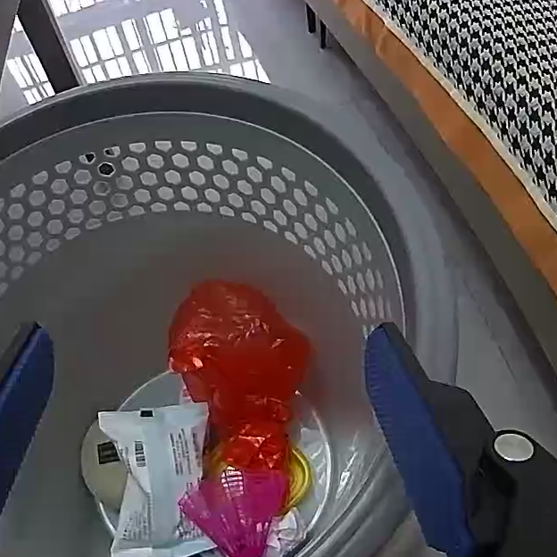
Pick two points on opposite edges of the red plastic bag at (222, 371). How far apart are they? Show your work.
Real size: about 7.7 cm
Edge pixels: (169, 359), (297, 388)
Size in pixels = sqrt((297 - 169)^2 + (388 - 359)^2) = 131 px
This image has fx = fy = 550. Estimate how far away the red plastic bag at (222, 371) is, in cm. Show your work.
Depth = focal length * real size / size in pixels = 550 * 7.7 / 131 = 32.3 cm
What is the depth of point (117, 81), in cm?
26.8
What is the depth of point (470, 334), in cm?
80.7
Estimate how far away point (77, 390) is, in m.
0.383
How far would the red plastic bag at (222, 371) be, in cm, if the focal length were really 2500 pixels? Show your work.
Depth = focal length * real size / size in pixels = 2500 * 7.7 / 131 = 146.9 cm
